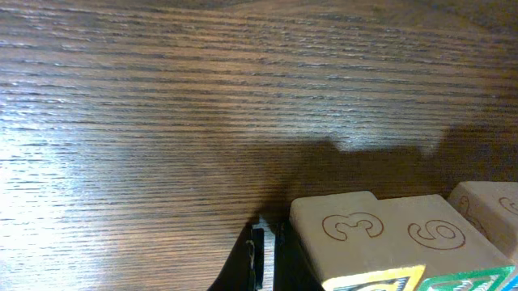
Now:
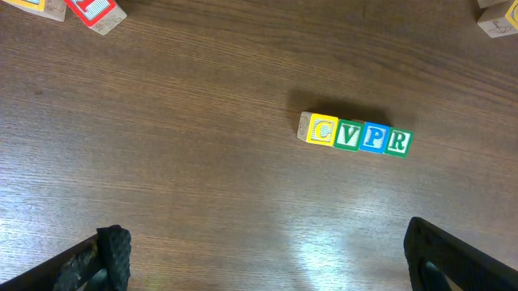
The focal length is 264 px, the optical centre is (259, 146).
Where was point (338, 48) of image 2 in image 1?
out of view
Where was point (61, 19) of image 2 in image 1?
out of view
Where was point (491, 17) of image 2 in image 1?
out of view
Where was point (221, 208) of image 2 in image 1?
out of view
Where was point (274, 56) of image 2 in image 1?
[107, 39]
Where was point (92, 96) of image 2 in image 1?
out of view
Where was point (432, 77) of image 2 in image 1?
out of view
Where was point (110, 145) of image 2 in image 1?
out of view
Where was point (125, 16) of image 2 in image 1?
out of view
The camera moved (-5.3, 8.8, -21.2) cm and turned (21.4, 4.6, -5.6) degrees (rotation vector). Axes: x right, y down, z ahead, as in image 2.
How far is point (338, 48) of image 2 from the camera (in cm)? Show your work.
Match in image 1: out of view, so can't triangulate
Depth by eye ≈ 28.3 cm
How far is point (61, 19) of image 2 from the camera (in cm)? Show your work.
Match in image 1: out of view, so can't triangulate
Depth by eye ≈ 22.9 cm
